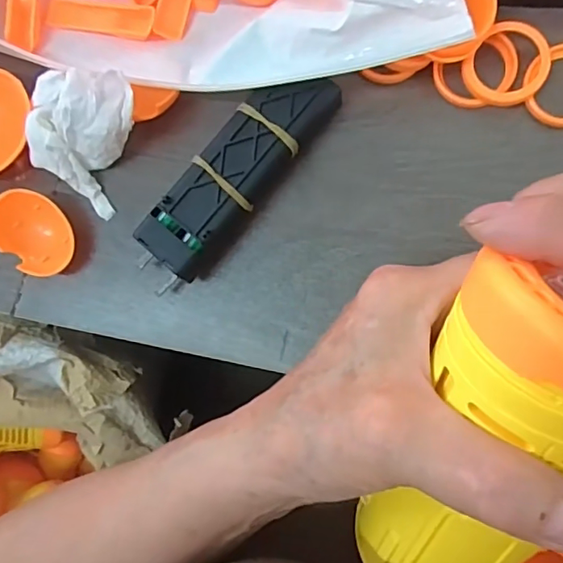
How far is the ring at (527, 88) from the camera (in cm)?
22.6
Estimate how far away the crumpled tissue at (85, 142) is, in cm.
24.6
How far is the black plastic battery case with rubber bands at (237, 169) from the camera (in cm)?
23.9
